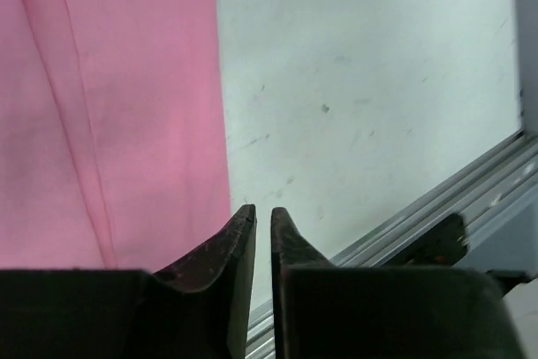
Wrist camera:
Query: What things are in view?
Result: A pink piece of fabric, a scuffed white surface, a metal rail and dark gripper fingers are in view.
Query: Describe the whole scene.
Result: Pink fabric with a long crease or seam lies at the left on a white surface with small dark marks. A silvery metal rail with a black part runs along the lower right. Two dark gripper fingers reach in from the bottom edge.
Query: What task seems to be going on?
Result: Possibly handling or folding cloth
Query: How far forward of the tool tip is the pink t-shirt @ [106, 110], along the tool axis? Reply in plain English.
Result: Depth-wise, along the approach, the pink t-shirt @ [106, 110] lies in front of the fingers by 10.2 centimetres.
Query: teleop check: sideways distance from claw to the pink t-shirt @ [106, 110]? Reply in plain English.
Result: Laterally, the pink t-shirt @ [106, 110] lies away from the gripper tips by 11.2 centimetres to the left.
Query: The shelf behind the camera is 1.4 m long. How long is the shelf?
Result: The shelf is 1.4 m long.
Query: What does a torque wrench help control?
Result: How tightly a bolt is turned
